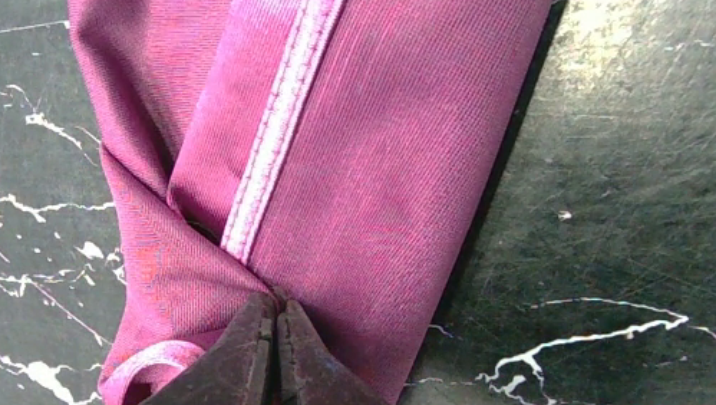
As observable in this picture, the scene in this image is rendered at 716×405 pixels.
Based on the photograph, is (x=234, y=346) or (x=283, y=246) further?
(x=283, y=246)

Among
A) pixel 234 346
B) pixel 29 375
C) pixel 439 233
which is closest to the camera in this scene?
pixel 234 346

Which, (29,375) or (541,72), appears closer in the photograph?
(541,72)

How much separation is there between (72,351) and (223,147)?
12.2 centimetres

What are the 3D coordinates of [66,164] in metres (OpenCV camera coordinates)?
(-0.091, -0.012, 0.186)

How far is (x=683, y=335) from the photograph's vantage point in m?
0.12

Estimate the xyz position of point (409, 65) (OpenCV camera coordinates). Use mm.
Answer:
(9, -25, 118)

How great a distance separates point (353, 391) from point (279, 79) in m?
0.07

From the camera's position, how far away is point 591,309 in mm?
121

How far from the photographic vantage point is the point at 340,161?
0.13 meters

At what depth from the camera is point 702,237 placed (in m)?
0.11

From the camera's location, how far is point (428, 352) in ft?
0.46

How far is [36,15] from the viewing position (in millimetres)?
178

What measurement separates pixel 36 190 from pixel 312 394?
0.15 metres

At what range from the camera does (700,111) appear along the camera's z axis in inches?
4.19

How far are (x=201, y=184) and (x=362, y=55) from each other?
48 millimetres

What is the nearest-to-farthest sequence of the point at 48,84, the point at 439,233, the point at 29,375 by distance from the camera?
the point at 439,233 < the point at 48,84 < the point at 29,375

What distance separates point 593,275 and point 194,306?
0.08 m

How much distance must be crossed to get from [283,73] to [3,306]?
0.17 meters

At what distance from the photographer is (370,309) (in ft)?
0.43

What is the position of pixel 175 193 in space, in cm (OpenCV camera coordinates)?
(-4.3, -0.2, 14.4)

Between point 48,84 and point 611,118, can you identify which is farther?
point 48,84

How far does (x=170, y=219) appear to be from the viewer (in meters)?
0.14
